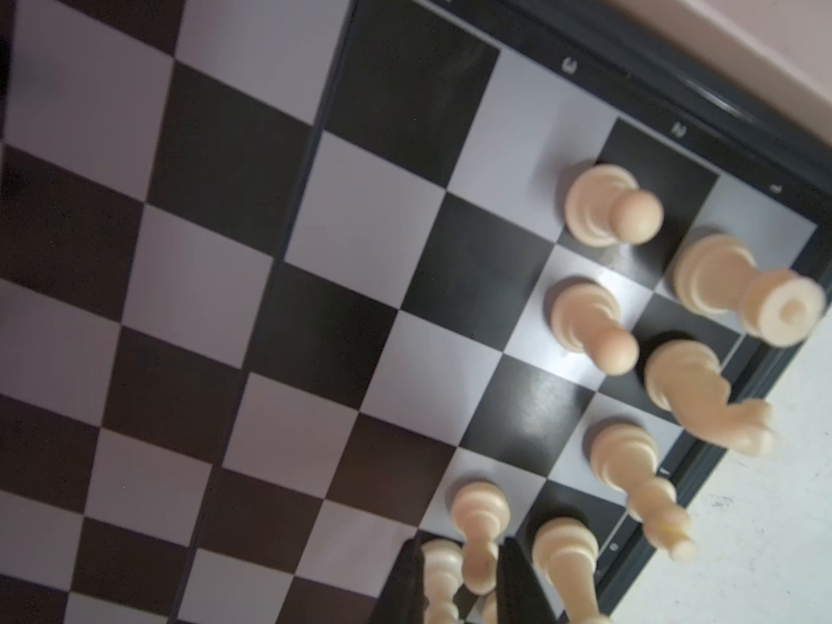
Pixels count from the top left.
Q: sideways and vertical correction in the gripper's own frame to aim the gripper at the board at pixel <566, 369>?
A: 29 millimeters right, then 28 millimeters up
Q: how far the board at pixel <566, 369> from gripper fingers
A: 52 millimeters
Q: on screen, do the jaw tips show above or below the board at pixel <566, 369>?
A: below
